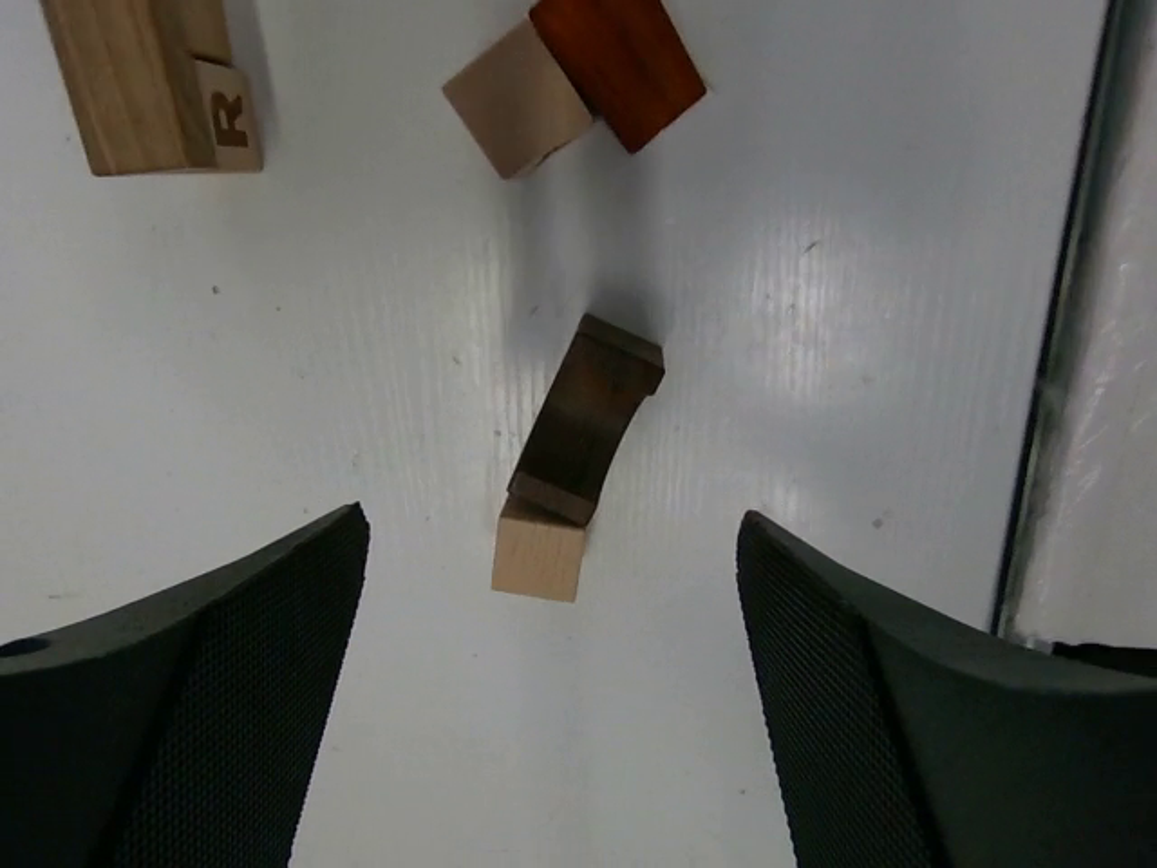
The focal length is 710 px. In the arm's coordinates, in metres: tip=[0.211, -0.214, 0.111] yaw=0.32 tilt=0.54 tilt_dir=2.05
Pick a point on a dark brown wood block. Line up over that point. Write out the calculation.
Dark brown wood block: pixel (611, 369)
Spot straight below the gripper: (587, 397)
Error right in the picture ≈ 0.009 m
Error up in the picture ≈ 0.011 m
Picture right, in the arm's axes = (cos(yaw), sin(yaw)) = (cos(0.32), sin(0.32)) = (0.949, 0.315)
Picture up, in the arm's axes = (-sin(yaw), cos(yaw)) = (-0.315, 0.949)
Move = error right · picture right + error up · picture up = 0.009 · (0.949, 0.315) + 0.011 · (-0.315, 0.949) = (0.005, 0.013) m
New position = tip + move = (0.211, -0.214) + (0.005, 0.013) = (0.216, -0.201) m
Distance to move = √(0.005² + 0.013²) = 0.014 m
Lined up before the move (within 0.02 m)? 0.014 < 0.02, so yes
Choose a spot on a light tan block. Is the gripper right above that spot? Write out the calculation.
Light tan block: pixel (539, 550)
Spot straight below the gripper: (587, 397)
Error right in the picture ≈ -0.015 m
Error up in the picture ≈ -0.051 m
Picture right, in the arm's axes = (cos(yaw), sin(yaw)) = (cos(0.32), sin(0.32)) = (0.949, 0.315)
Picture up, in the arm's axes = (-sin(yaw), cos(yaw)) = (-0.315, 0.949)
Move = error right · picture right + error up · picture up = -0.015 · (0.949, 0.315) + (-0.051) · (-0.315, 0.949) = (0.002, -0.053) m
New position = tip + move = (0.211, -0.214) + (0.002, -0.053) = (0.213, -0.267) m
Distance to move = √(0.002² + (-0.053)²) = 0.053 m
Lined up (within 0.02 m)? 0.053 ≥ 0.02, so no
